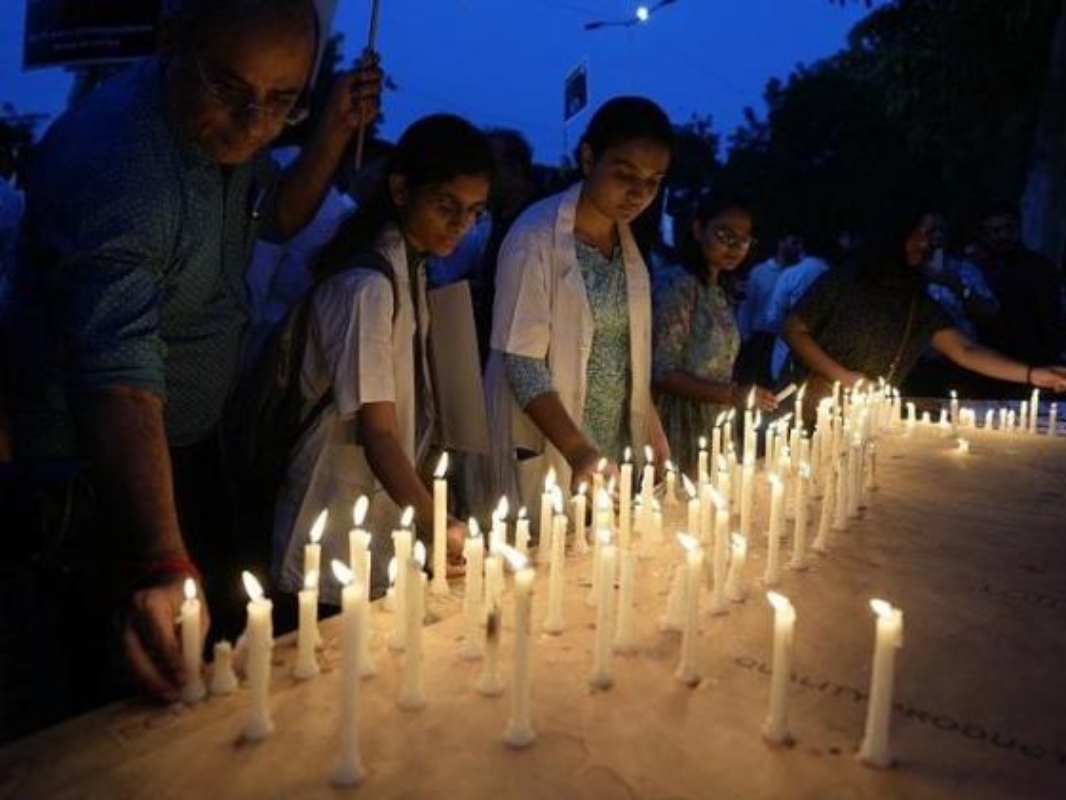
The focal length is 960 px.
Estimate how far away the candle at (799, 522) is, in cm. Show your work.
Edge pixels: (803, 462), (797, 569)
Physical span ≈ 27.2 cm
Span in the image = √((803 - 797)² + (569 - 462)²) = 107 px
Depth = focal length × physical span / span in the image = 960 × 27.2 / 107 = 244.0 cm
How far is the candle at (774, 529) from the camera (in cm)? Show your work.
Edge pixels: (777, 473), (772, 584)
Physical span ≈ 26.0 cm
Span in the image = √((777 - 772)² + (584 - 473)²) = 111 px
Depth = focal length × physical span / span in the image = 960 × 26.0 / 111 = 224.9 cm
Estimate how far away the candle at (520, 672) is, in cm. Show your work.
Edge pixels: (518, 550), (519, 748)
Physical span ≈ 29.4 cm
Span in the image = √((519 - 518)² + (748 - 550)²) = 198 px
Depth = focal length × physical span / span in the image = 960 × 29.4 / 198 = 142.5 cm
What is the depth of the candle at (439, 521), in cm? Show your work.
Edge pixels: (440, 453), (439, 593)
Physical span ≈ 31.4 cm
Span in the image = √((440 - 439)² + (593 - 453)²) = 140 px
Depth = focal length × physical span / span in the image = 960 × 31.4 / 140 = 215.3 cm
